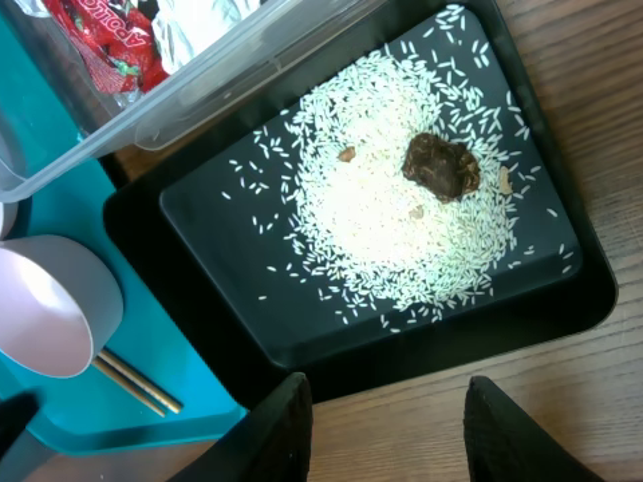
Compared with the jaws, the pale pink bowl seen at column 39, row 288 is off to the left.
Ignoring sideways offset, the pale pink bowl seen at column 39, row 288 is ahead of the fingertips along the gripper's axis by nine inches.
